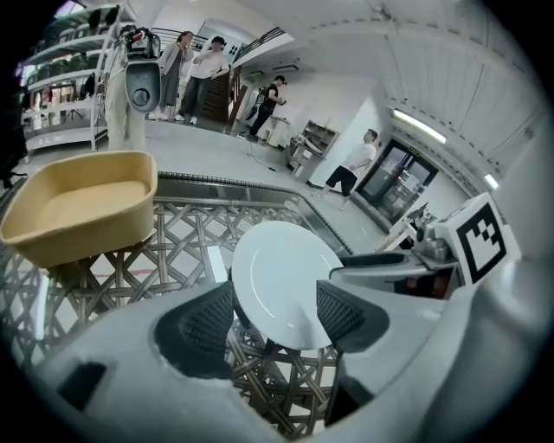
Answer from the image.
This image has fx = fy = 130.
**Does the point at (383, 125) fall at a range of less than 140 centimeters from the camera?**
nope

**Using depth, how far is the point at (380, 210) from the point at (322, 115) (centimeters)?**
346.4 centimeters

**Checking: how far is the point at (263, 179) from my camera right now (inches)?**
80.5 inches

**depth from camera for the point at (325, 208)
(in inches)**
90.7 inches

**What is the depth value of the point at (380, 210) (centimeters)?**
370.6 centimeters

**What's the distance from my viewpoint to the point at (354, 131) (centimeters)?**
225.9 centimeters

